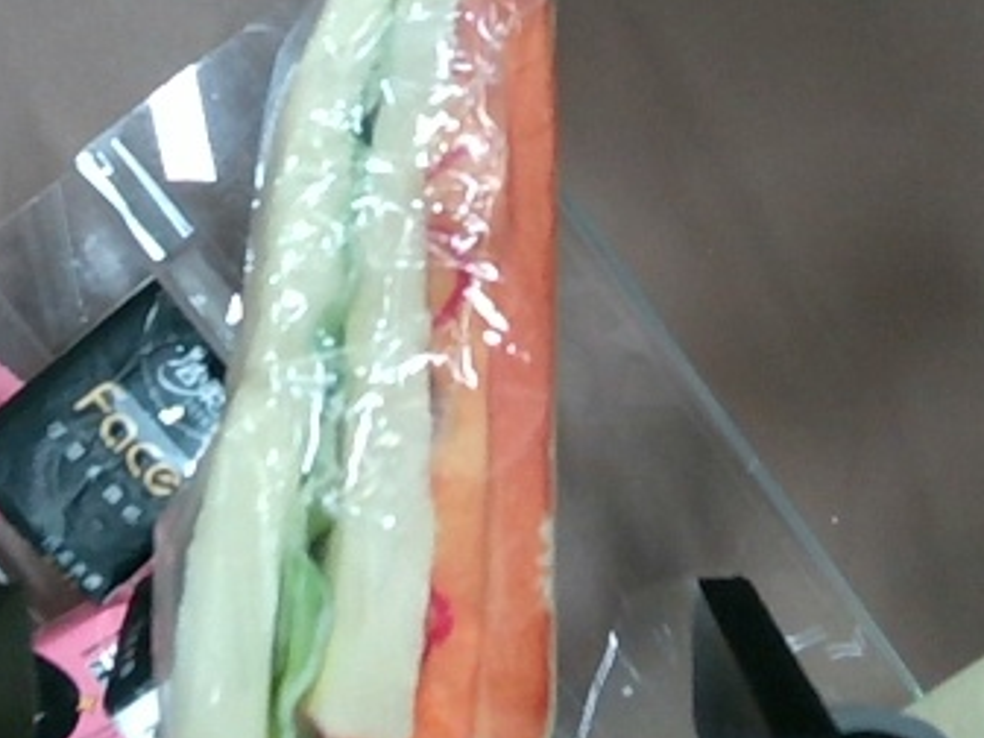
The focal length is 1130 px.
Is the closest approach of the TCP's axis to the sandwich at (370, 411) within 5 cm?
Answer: Yes
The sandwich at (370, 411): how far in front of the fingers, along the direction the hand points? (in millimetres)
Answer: Something like 7 mm.
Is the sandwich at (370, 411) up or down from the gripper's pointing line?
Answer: Shift up.
